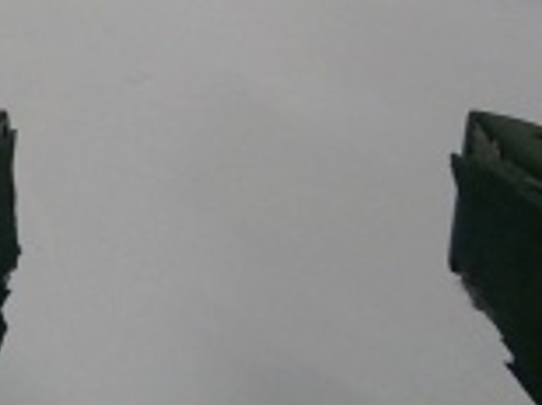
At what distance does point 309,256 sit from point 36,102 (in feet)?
0.352

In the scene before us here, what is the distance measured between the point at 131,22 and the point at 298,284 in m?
0.111

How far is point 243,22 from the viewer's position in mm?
243

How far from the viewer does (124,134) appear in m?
0.234

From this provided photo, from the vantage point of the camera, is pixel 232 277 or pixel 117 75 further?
pixel 117 75

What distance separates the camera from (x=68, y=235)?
0.731ft

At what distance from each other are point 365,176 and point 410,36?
4.7 centimetres

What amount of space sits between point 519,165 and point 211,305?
0.126 meters

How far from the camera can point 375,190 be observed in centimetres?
21.0

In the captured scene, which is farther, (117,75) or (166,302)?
(117,75)

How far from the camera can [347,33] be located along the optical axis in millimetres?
233

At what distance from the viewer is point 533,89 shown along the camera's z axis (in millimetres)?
213

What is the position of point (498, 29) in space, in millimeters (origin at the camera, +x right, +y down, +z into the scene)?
(64, -50, 223)

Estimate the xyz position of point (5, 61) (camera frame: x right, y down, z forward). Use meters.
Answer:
(-0.094, -0.050, 0.257)

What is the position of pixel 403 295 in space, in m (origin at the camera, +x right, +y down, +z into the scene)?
(0.032, 0.022, 0.197)

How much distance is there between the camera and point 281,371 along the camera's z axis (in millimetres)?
195

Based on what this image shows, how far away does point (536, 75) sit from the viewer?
21.4 cm

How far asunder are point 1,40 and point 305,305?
0.487 feet

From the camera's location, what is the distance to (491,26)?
223 mm

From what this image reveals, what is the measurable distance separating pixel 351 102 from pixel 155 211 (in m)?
0.065
